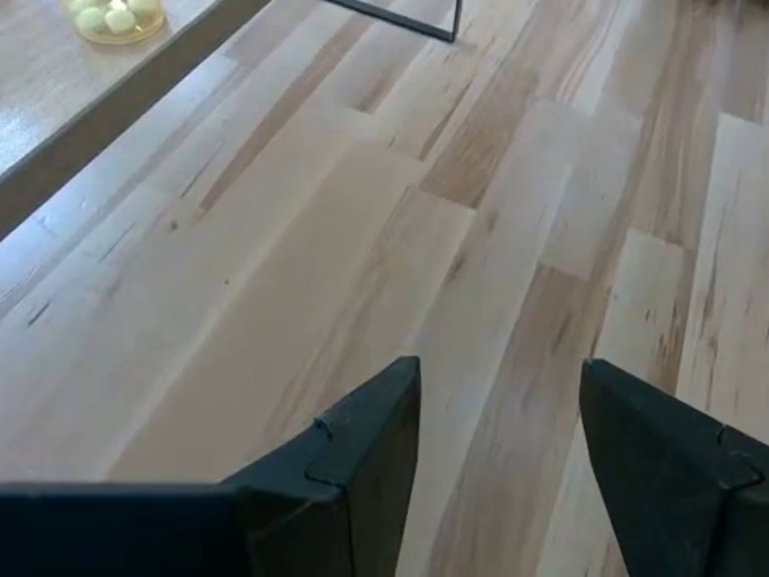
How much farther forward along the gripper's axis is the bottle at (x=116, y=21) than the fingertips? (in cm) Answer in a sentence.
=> To be level with the bottle at (x=116, y=21), the gripper must still advance 5.2 centimeters.
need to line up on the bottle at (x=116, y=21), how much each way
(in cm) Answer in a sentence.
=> In the plane normal to the approach direction, the tool must move to align with the bottle at (x=116, y=21) by 10.0 centimeters left and 7.6 centimeters up.
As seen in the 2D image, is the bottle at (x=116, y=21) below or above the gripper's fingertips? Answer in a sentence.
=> The bottle at (x=116, y=21) appears above the gripper's fingertips in the 2D image.
